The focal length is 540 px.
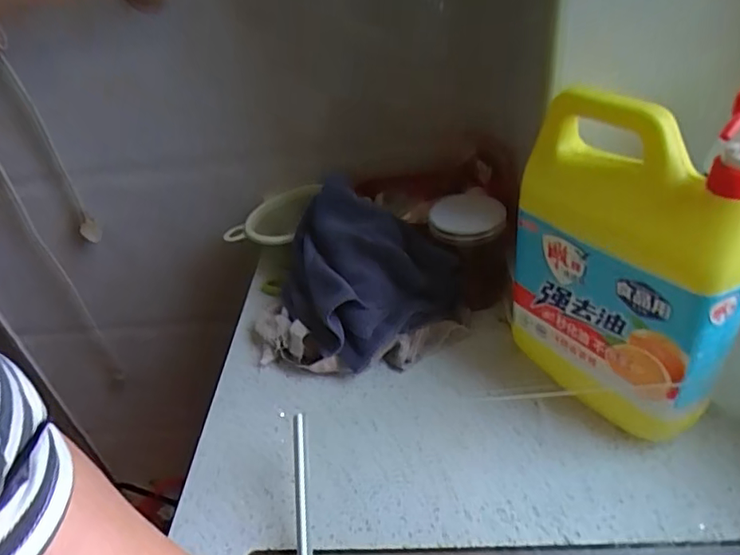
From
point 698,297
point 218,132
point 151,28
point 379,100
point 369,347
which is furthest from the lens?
point 379,100

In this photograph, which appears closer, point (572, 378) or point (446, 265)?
point (572, 378)

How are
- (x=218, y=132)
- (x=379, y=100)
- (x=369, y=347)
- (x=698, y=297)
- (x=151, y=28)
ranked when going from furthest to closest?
(x=379, y=100) → (x=218, y=132) → (x=151, y=28) → (x=369, y=347) → (x=698, y=297)

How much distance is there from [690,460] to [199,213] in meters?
0.688

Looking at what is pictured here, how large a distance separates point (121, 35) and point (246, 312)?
0.365 meters

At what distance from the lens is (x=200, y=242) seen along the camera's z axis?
0.848 meters

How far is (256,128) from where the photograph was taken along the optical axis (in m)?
0.712

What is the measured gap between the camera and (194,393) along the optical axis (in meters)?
1.021

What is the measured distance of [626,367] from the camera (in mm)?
445

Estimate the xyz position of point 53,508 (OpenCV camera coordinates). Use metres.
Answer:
(-0.114, 0.084, 0.194)

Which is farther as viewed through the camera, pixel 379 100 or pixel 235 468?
pixel 379 100

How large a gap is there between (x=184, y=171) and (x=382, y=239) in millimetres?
352

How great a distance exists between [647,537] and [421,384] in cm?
23.2

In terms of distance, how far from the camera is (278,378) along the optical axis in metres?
0.579

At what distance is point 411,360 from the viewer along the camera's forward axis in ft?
1.875

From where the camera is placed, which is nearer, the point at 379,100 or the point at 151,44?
the point at 151,44

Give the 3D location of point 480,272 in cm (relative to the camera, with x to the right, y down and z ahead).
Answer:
(12.3, -0.6, 59.9)

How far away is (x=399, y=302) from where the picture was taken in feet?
1.912

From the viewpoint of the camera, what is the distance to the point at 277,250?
0.729m

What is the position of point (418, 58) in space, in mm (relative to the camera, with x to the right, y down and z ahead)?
(57, -260, 640)

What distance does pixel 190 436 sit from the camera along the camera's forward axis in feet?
3.451

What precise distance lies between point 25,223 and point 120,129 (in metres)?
0.224

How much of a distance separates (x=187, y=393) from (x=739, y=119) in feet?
3.145
